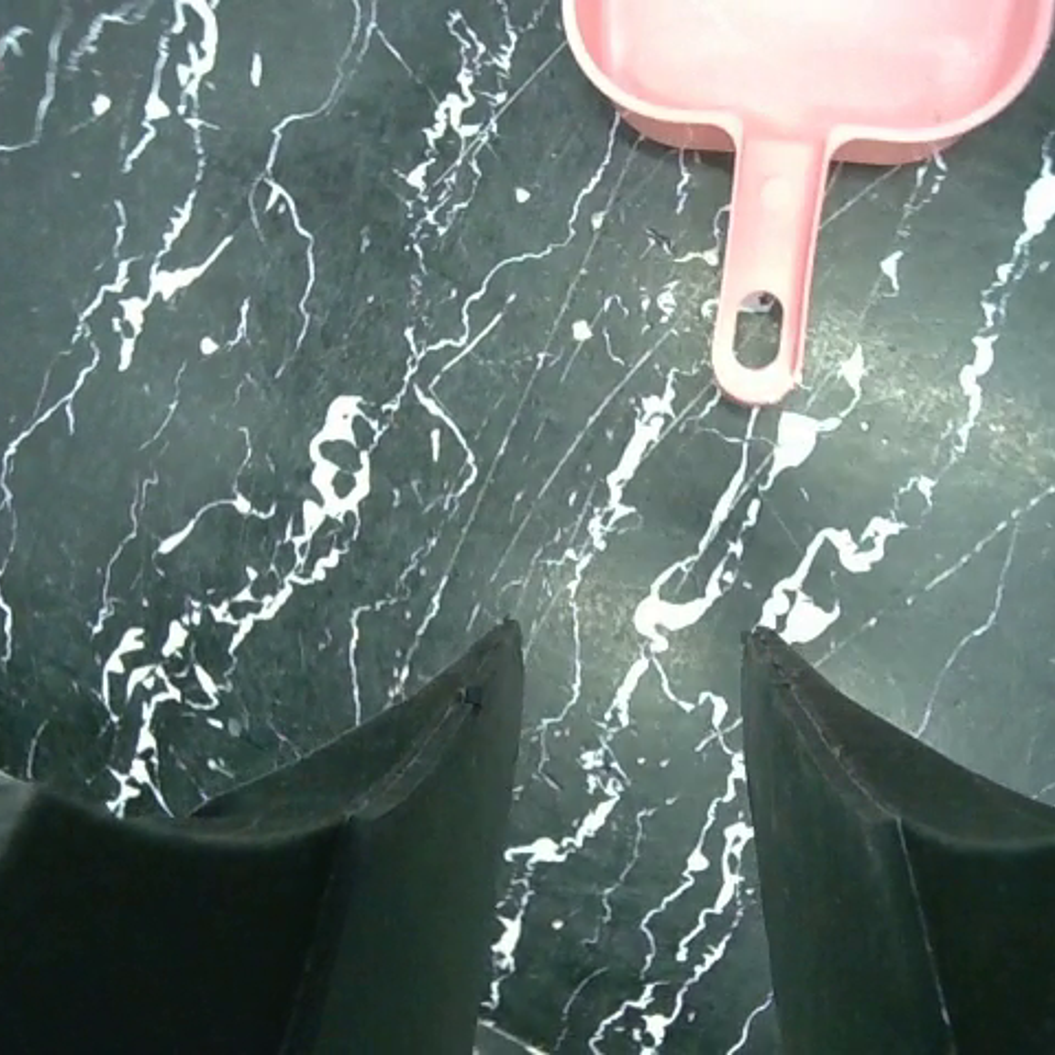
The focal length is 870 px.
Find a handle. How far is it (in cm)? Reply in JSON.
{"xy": [781, 174], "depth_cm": 24.2}
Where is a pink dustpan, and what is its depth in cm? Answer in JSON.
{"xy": [796, 86], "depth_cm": 26.9}
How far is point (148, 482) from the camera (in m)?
0.318
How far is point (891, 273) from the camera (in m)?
0.276
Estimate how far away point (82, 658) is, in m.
0.332
